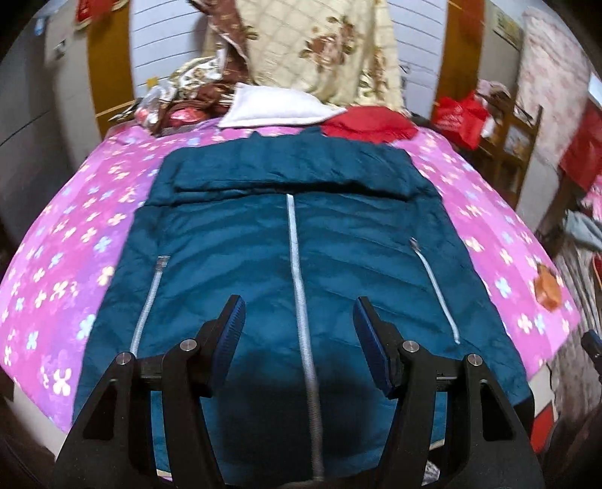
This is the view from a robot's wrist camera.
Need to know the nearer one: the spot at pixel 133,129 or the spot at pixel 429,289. The spot at pixel 429,289
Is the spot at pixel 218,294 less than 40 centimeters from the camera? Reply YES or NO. YES
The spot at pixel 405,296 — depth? 24.0 centimeters
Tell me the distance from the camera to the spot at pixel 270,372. 17.3 centimeters
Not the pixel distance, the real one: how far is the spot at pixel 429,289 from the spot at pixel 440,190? 34.8 centimeters
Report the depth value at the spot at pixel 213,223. 31.0 centimeters
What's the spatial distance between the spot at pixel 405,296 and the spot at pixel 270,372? 16.6 centimeters
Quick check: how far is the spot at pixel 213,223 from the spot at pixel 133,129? 83.5 centimeters
